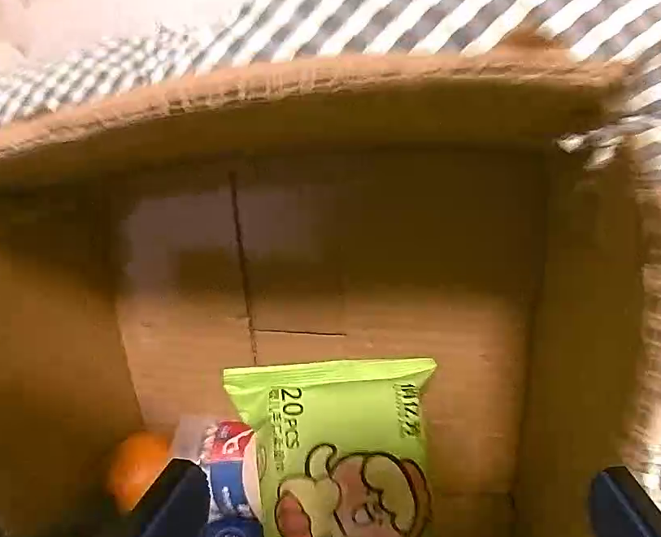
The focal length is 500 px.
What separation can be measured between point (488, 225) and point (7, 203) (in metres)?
0.26

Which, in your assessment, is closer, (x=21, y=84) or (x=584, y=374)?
(x=584, y=374)

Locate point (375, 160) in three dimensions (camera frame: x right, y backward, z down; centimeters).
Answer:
(2.2, -26.0, -5.7)

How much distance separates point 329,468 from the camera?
19.3 cm

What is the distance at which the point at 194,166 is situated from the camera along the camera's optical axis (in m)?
0.29

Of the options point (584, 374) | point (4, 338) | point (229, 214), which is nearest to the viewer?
point (584, 374)

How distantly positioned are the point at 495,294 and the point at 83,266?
246 millimetres

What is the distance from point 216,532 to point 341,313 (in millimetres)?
139

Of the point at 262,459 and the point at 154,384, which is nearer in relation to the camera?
the point at 262,459

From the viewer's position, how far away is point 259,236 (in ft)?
0.94

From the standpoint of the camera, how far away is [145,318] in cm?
31.7

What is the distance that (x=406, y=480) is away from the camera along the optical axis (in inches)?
7.63

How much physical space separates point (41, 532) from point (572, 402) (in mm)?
290

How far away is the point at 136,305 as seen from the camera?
31.7 centimetres

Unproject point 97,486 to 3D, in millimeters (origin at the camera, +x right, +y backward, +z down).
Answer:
(-158, -284, 136)

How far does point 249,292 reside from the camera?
0.29 metres

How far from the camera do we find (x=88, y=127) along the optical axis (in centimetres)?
11.7

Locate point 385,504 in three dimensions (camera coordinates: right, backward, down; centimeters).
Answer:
(2.1, -18.9, 9.6)

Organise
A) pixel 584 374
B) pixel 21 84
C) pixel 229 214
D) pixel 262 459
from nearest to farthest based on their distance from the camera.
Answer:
pixel 584 374
pixel 262 459
pixel 229 214
pixel 21 84

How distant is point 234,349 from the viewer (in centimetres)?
30.2

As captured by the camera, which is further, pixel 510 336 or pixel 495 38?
pixel 510 336

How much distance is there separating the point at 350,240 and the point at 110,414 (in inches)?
7.77

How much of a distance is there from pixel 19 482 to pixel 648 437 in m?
0.29
